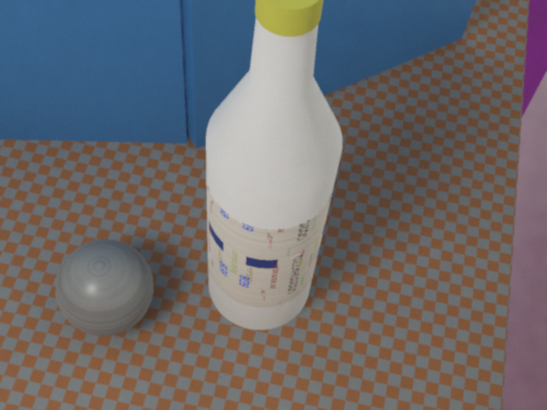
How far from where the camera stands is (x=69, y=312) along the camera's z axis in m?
0.544

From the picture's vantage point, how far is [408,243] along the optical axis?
63.9 centimetres

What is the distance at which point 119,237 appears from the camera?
0.627 m

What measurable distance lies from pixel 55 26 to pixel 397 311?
12.49 inches

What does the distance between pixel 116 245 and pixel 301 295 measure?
132mm

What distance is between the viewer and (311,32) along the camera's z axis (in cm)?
36.9

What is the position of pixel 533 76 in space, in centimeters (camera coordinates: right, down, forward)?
(56.3, -27.8, 177.1)

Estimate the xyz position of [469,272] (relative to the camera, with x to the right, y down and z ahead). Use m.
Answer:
(0.151, 0.052, 0.630)

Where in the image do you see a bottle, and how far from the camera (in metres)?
(271, 172), 0.427 metres

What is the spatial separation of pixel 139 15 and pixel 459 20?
1.016ft

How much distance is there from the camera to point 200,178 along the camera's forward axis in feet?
2.160

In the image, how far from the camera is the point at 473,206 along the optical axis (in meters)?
0.661

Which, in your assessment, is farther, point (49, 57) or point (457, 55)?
point (457, 55)

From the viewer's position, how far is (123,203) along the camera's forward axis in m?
0.642

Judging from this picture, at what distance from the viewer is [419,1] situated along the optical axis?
664 mm

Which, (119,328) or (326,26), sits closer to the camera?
(119,328)

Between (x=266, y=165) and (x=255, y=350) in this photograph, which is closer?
(x=266, y=165)

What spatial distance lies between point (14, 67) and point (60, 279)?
0.528 ft
